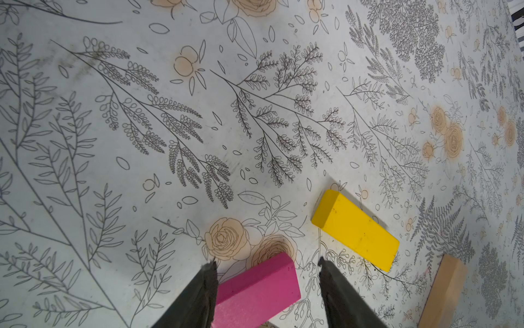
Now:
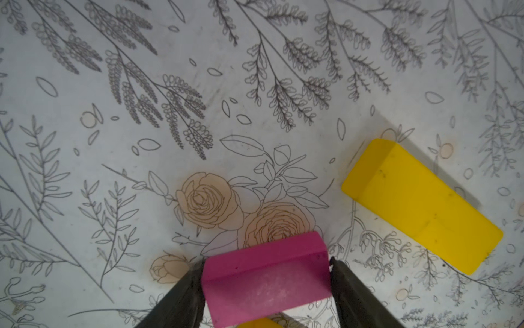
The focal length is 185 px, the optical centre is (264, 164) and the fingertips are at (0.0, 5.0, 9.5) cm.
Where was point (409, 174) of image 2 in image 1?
[347, 210]
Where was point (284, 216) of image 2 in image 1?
[277, 245]
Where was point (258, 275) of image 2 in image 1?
[252, 292]
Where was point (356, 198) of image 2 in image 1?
[321, 227]
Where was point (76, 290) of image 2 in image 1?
out of view
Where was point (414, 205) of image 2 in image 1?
[352, 228]
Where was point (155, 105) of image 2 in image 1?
[197, 173]
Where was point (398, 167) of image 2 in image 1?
[342, 206]
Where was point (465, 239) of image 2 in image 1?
[381, 247]
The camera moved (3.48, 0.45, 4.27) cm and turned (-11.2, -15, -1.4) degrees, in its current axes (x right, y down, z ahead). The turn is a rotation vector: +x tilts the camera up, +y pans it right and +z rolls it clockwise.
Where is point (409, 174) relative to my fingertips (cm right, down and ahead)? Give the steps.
In image 1: (347, 210)
Lens distortion: small
Without the rotation = (347, 210) rotated by (11.2, 15, 1.4) degrees = (409, 180)
Disparity in y = 180 − 174 = 6 px, too small to triangulate
Depth ≈ 8.3 cm
Right of the camera = (x − centre x) × depth / focal length = (409 − 264) × 8.3 / 185 = 6.5 cm
Down from the camera = (y − centre y) × depth / focal length = (174 − 164) × 8.3 / 185 = 0.4 cm
Offset = (right, down, depth) − fingertips = (6.5, 0.4, 8.3) − (0.0, 5.0, 9.5) = (6.5, -4.6, -1.2) cm
Would the fingertips close on that exact spot? no
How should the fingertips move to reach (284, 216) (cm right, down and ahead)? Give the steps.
In image 1: (277, 245)
Lens distortion: small
Without the rotation = (277, 245) rotated by (11.2, 15, 1.4) degrees = (324, 208)
Disparity in x = 324 − 284 = 40 px
Pixels from centre = 324 − 264 = 60 px
Depth = (focal length × move right − pixels from centre × move ahead) / disparity = (185 × 3.48 − 60 × 4.27) / 40 = (643.8 − 256.2) / 40 = 387.6 / 40 = 9.7 cm
Right of the camera ≈ 1.1 cm
Down from the camera ≈ 2.5 cm
Offset = (right, down, depth) − fingertips = (1.1, 2.5, 9.7) − (0.0, 5.0, 9.5) = (1.1, -2.5, 0.2) cm
Would the fingertips close on that exact spot? no
